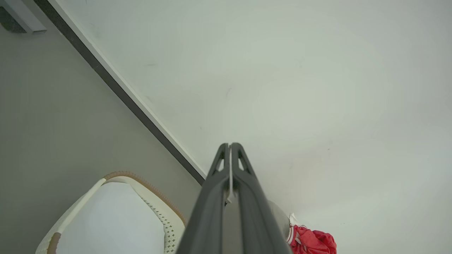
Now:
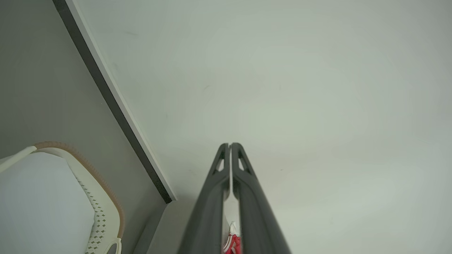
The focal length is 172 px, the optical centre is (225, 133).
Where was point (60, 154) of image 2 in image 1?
[124, 181]
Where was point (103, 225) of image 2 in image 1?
[173, 234]
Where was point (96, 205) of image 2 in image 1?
[163, 218]
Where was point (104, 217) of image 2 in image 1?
[172, 228]
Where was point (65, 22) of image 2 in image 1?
[100, 74]
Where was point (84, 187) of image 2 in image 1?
[150, 205]
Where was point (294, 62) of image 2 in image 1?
[307, 36]
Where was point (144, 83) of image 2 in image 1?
[174, 104]
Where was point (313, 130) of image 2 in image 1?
[351, 98]
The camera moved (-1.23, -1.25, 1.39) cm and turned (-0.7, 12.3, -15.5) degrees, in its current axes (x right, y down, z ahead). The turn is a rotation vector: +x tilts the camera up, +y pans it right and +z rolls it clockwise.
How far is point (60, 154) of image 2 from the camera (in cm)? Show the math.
In image 1: (124, 181)
Lens distortion: too large to triangulate
Depth ≈ 33.8 cm
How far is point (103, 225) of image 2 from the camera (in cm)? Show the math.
In image 1: (173, 234)
Lens distortion: small
Corrected for the turn = (173, 234) rotated by (0.7, -12.3, 15.5) degrees = (101, 218)
Parallax in y = 218 − 225 = -7 px, too small to triangulate
Depth ≈ 43.7 cm
